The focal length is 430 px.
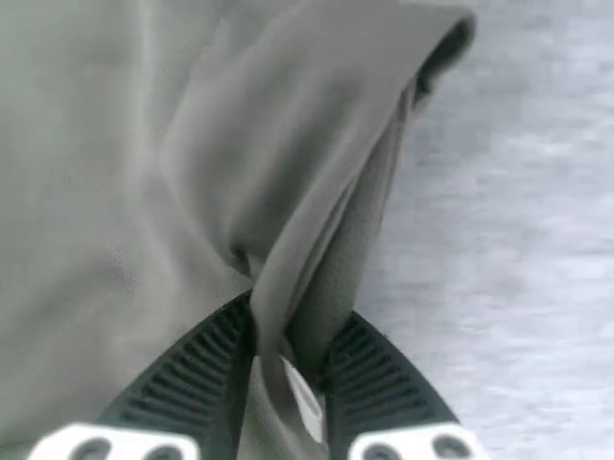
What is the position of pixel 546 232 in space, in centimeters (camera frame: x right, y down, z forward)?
(7.9, 0.1, 14.9)

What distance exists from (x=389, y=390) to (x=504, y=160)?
88 millimetres

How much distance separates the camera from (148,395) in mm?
86

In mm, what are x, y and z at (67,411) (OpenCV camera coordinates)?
(-88, 64, 154)

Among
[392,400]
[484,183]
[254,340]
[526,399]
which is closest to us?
[392,400]

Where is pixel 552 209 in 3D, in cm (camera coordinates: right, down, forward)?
(7.9, -0.7, 14.6)

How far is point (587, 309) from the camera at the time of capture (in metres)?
0.159

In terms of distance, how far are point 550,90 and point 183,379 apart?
132 mm

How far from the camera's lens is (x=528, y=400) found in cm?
17.3

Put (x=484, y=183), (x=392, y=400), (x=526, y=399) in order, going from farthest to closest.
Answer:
(x=526, y=399) → (x=484, y=183) → (x=392, y=400)

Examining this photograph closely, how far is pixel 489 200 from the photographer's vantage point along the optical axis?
14.6cm

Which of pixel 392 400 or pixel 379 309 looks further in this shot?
pixel 379 309

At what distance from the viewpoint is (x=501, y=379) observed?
170 millimetres

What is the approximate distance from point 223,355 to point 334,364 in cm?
2.6

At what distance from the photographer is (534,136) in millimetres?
138

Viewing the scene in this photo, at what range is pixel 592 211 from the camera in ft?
0.480

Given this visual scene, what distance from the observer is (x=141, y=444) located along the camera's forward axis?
0.071 metres

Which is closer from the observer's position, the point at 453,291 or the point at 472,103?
the point at 472,103

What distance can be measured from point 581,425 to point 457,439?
13.8 cm

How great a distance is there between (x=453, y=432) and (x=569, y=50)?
11.6 centimetres

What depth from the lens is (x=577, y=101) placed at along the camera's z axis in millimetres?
134

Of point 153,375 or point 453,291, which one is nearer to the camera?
point 153,375
